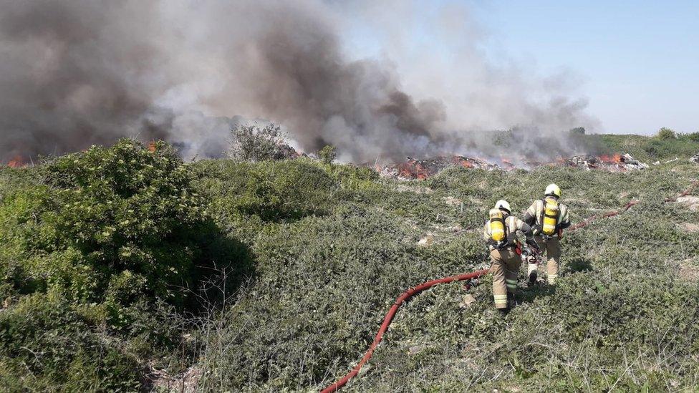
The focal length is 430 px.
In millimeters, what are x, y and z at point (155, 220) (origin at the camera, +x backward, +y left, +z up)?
(-7008, 3163, -396)

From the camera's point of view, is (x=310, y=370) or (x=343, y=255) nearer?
(x=310, y=370)

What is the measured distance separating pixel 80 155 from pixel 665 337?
30.5ft

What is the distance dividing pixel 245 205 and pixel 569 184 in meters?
12.7

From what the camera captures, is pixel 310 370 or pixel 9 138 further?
pixel 9 138

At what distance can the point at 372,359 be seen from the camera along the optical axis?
5.49m

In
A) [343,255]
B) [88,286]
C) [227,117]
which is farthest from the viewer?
[227,117]

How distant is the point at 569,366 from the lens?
4289 mm

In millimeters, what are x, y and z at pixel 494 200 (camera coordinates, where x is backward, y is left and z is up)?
(-13641, -4592, -113)

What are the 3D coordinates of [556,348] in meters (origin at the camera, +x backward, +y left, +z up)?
(-4.87, -2.34, -1.72)

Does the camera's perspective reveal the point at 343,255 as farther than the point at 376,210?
No

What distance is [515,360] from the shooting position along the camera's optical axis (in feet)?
15.6

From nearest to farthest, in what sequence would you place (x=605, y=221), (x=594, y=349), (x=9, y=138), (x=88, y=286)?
(x=594, y=349)
(x=88, y=286)
(x=605, y=221)
(x=9, y=138)

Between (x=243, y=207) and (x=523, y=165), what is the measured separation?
68.3 feet

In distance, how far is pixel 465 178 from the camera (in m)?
16.8

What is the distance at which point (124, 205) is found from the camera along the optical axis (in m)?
6.82

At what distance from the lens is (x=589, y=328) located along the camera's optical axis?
5.50 metres

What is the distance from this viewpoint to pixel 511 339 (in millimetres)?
5461

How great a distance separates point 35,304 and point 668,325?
8.08 meters

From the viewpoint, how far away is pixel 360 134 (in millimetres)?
27516

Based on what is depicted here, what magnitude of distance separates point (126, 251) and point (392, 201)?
8042 mm

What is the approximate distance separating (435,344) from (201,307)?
13.2 ft

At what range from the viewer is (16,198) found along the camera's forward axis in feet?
30.9
